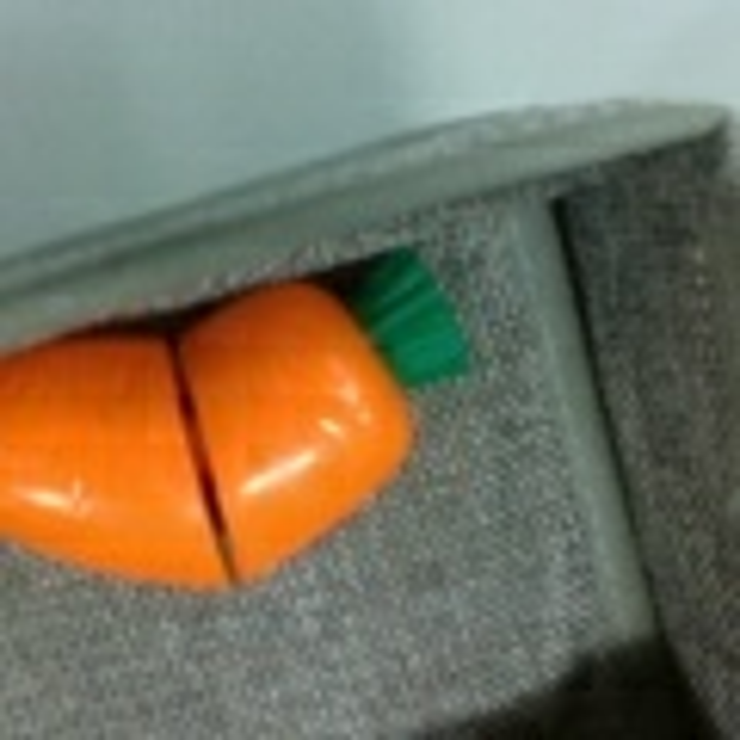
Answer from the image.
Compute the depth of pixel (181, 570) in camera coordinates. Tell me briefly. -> It's 12.6 cm away.
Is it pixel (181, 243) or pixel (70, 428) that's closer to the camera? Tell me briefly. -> pixel (181, 243)
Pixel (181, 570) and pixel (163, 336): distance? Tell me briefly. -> I'd say 3.2 cm.
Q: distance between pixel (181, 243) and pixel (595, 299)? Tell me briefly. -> Just about 7.8 cm.
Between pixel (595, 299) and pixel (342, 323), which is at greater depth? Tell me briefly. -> Pixel (595, 299) lies farther out.
